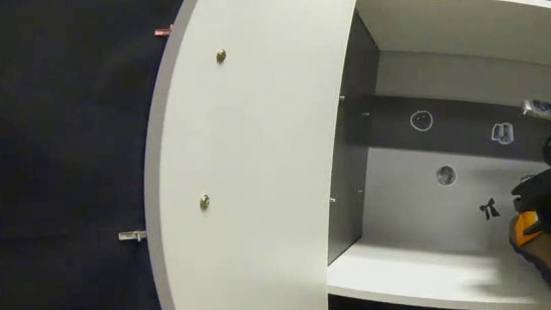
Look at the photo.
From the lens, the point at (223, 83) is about 0.21 m away.
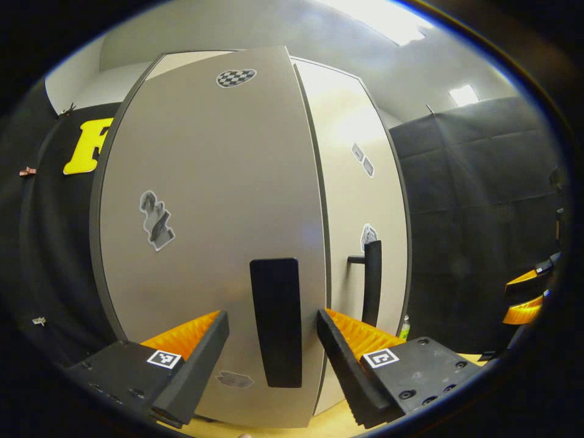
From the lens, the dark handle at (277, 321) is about 0.13 m away.
